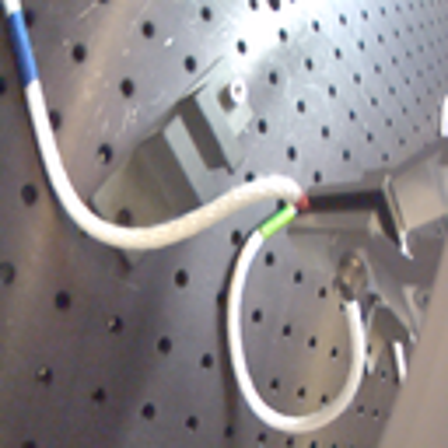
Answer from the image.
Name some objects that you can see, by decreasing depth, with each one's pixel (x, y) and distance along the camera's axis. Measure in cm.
1. gray metal bracket: [169, 173]; 14.5 cm
2. white cable: [274, 187]; 12.8 cm

